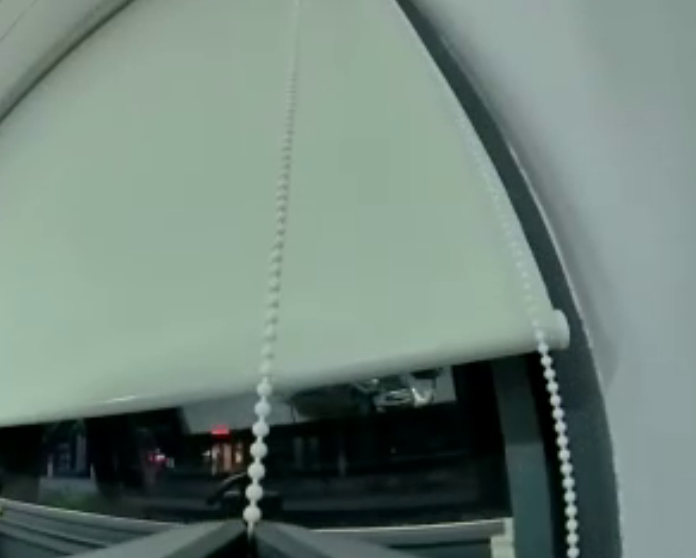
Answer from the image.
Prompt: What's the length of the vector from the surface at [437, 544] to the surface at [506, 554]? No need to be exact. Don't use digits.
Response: Five centimetres.

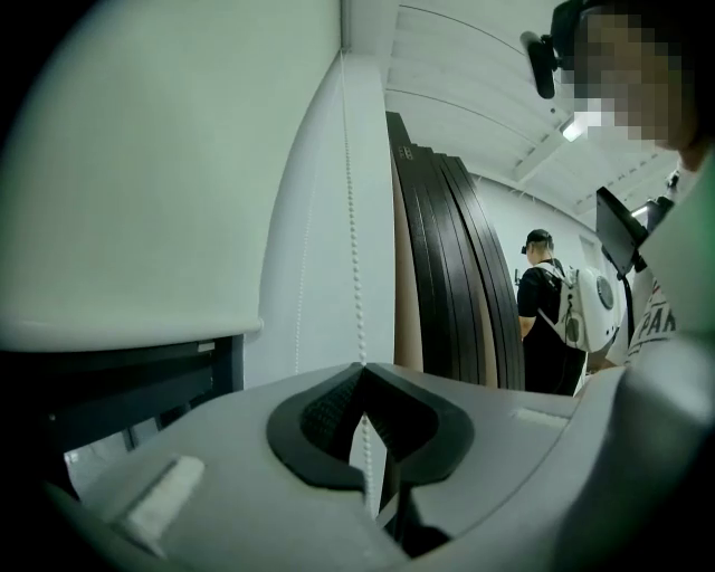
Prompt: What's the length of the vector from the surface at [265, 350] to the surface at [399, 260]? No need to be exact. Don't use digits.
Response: Twenty-nine centimetres.

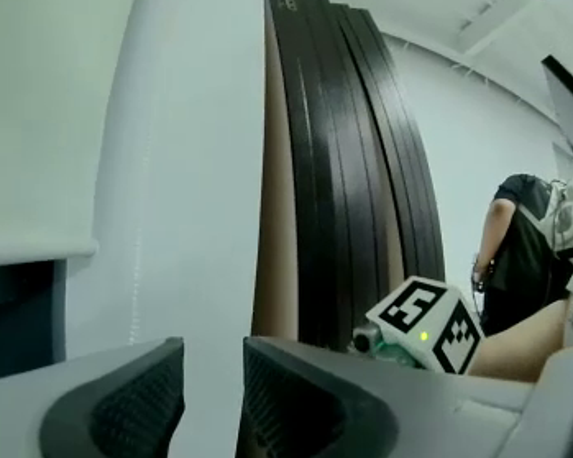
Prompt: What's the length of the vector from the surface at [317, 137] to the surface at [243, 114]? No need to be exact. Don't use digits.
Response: Thirteen centimetres.

